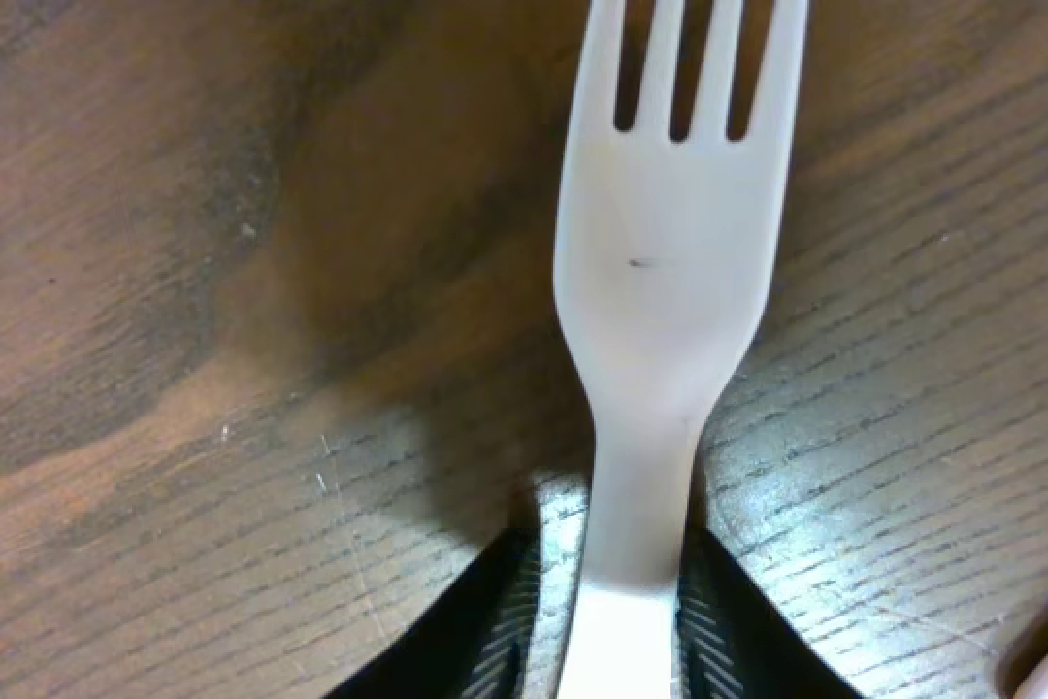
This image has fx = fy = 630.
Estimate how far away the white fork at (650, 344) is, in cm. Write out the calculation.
True span ≈ 2.2 cm
Edges: (565, 333), (742, 356)
Span in pixels = √((742 - 565)² + (356 - 333)²) = 178 px
Depth = focal length × true span / span in pixels = 630 × 2.2 / 178 = 7.8 cm
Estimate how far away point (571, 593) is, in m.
0.100
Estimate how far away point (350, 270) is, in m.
0.081
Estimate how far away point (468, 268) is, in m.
0.081
